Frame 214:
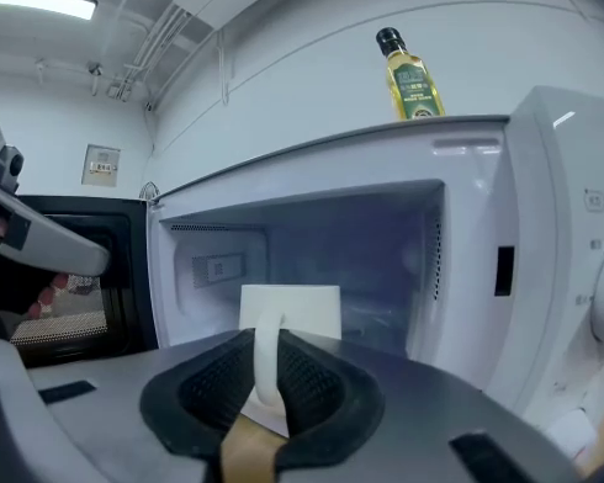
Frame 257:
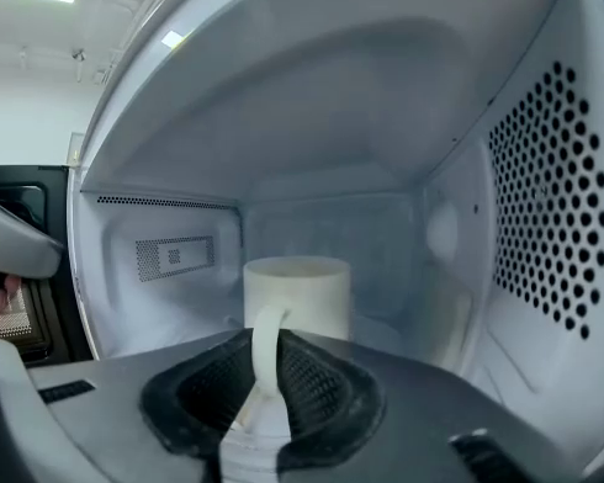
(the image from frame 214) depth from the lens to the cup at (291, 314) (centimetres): 12.0
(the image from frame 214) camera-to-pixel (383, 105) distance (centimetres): 67.6
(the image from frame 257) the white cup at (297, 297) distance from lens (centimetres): 12.2
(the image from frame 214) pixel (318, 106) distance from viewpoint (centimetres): 82.0
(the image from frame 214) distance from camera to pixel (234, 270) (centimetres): 36.2
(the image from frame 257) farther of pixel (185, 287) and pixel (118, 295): pixel (185, 287)
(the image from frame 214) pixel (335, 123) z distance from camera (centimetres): 78.8
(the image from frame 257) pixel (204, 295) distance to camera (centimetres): 26.8
